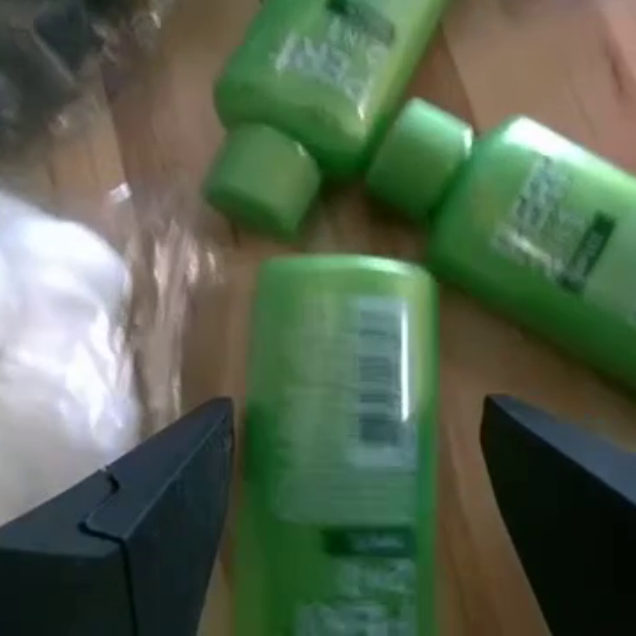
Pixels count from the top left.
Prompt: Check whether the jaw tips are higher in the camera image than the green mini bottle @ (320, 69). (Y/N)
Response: N.

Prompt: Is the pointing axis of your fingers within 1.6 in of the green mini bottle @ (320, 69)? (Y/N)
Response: N.

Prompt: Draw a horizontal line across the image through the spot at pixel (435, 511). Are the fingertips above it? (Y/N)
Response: Y.

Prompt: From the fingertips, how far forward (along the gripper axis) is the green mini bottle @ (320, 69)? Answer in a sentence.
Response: Depth-wise, along the approach, the green mini bottle @ (320, 69) lies in front of the fingers by 2.9 cm.

